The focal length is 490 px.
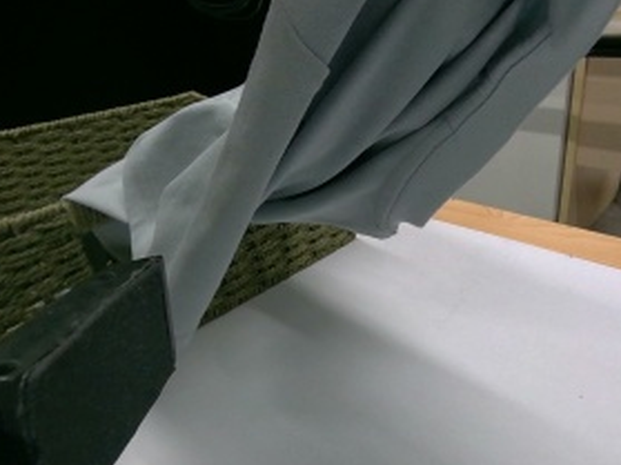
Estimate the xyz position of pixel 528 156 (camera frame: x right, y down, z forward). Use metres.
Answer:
(0.653, -0.227, 1.387)

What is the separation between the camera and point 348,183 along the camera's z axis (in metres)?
0.191

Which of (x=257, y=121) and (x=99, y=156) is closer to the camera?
(x=257, y=121)

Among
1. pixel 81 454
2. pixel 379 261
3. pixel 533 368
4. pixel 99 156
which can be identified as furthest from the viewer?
pixel 99 156

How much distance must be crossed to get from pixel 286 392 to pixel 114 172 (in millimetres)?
165

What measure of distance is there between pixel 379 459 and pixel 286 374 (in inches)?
3.41

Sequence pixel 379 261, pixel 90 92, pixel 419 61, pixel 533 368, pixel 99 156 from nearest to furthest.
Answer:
pixel 419 61
pixel 533 368
pixel 379 261
pixel 99 156
pixel 90 92

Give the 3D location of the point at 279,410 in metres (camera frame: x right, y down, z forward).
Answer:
(-0.017, 0.102, 0.279)

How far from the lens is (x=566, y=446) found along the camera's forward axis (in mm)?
229

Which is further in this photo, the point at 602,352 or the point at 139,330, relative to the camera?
the point at 602,352

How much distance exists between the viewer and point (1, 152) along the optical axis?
18.79 inches

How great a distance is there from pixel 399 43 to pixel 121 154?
463mm

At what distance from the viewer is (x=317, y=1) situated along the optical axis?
0.421ft

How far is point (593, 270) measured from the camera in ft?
1.188

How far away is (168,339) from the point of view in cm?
9.4

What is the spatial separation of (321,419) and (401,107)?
184 mm

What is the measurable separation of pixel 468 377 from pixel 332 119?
0.636 feet

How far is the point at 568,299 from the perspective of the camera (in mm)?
334

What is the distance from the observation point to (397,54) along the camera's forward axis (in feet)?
0.479

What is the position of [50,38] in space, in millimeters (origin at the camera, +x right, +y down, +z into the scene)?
(-554, -416, 1108)

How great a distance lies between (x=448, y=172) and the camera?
0.184 meters

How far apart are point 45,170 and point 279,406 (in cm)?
36.4

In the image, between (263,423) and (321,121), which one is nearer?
(321,121)
